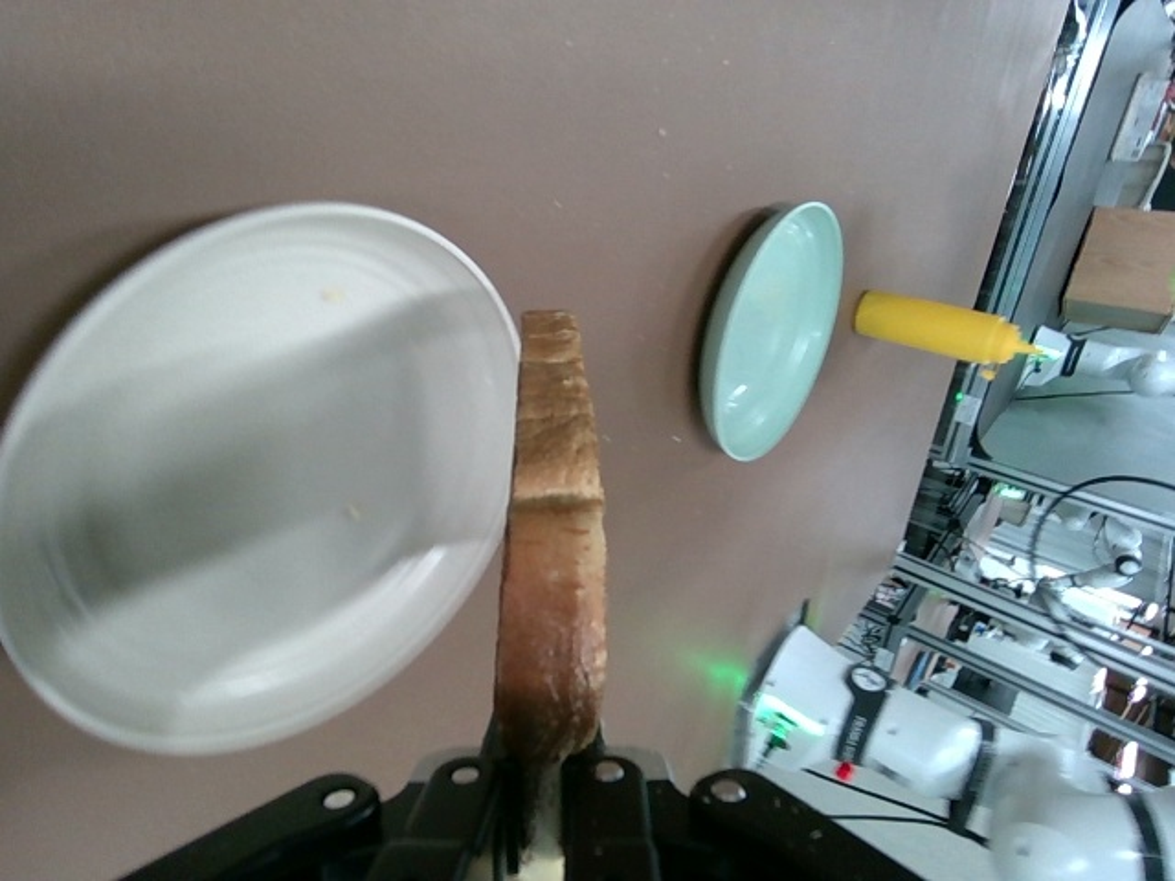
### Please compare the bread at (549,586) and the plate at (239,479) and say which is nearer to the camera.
the bread

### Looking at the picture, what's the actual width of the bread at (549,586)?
approximately 1.8 cm

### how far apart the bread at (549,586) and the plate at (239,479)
approximately 17.1 cm

